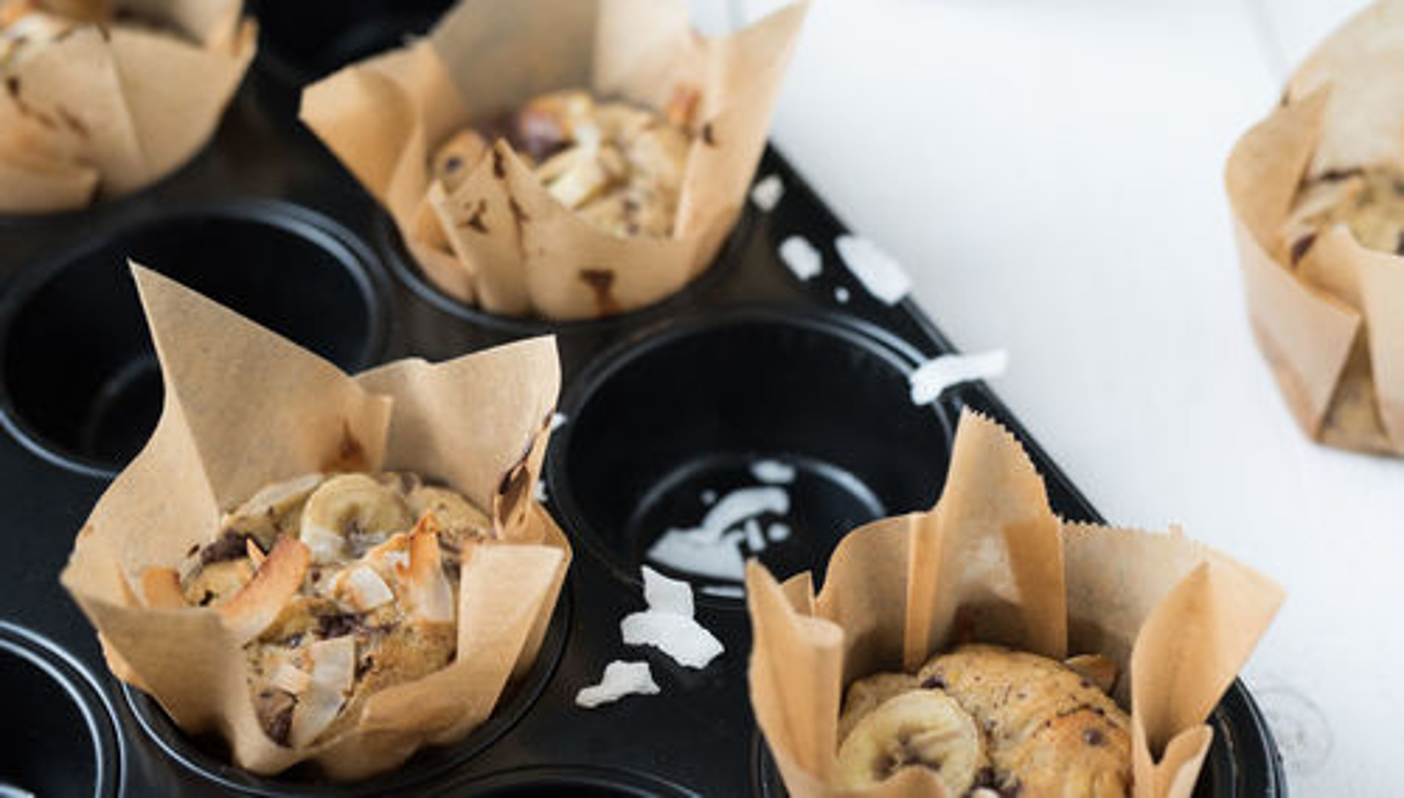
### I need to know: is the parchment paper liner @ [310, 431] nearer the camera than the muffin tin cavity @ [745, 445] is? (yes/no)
yes

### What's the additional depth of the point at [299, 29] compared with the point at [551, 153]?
0.101 metres

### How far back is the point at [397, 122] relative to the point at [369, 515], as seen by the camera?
0.062 metres

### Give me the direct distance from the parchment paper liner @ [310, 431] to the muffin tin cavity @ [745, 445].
0.100 metres

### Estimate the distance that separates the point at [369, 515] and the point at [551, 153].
0.106 metres

